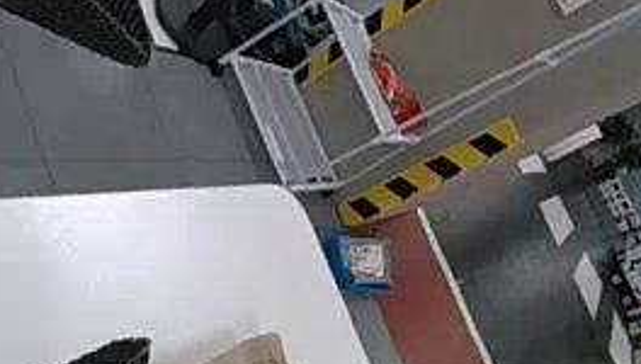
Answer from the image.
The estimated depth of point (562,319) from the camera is 4.58 m.
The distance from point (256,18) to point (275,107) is 0.57 m.
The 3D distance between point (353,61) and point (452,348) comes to 1.56 m.
